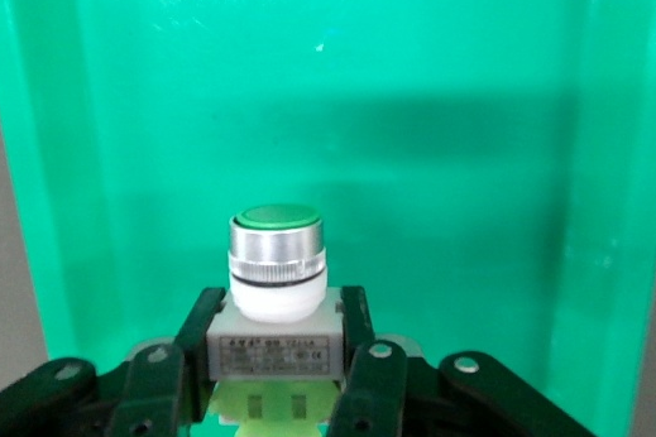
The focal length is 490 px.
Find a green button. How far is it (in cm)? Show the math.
Location: (273, 215)
Endpoints: (236, 217), (320, 217)
Span in pixels = 320 - 236 = 84 px
True span: about 2.4 cm
Depth = focal length * true span / span in pixels = 490 * 2.4 / 84 = 14.0 cm
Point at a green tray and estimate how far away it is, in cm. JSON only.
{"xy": [427, 43], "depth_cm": 20.6}
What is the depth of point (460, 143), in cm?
21.6
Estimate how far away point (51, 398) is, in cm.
10.0
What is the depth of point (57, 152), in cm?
20.6
